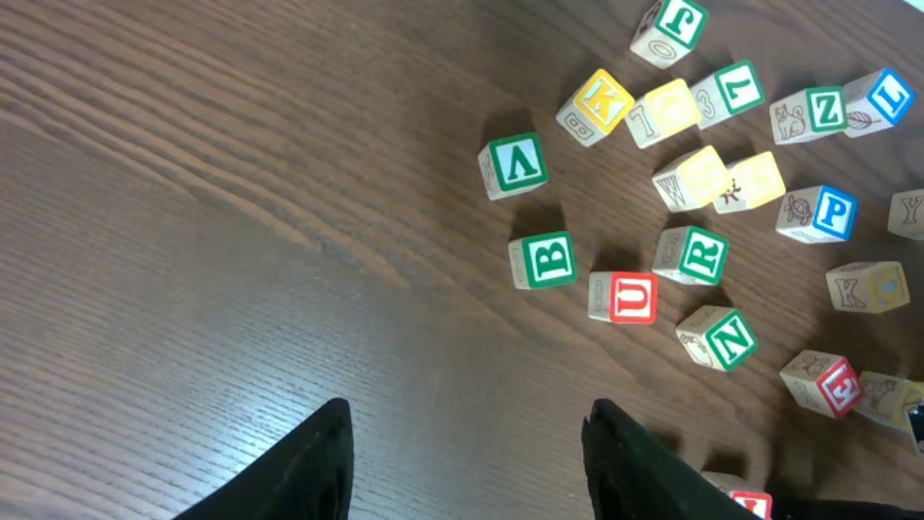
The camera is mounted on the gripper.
1. Treating the image as a 2D array with row 0 at the bottom, is the block at (601, 101) in a higher-numbered row than the wooden cube at (819, 377)?
Yes.
2. Suppose a pointer is wrongly resting on the wooden cube at (819, 377) instead of the block at (601, 101). To fix it, should it slide left or right in the picture?
Left.
3. After exchanging the two side halves of this picture, would the right half contain the block at (601, 101)?
No.
4. If the photo is rotated 90 degrees clockwise, which ends up farther left: the block at (601, 101) or the wooden cube at (819, 377)?
The wooden cube.
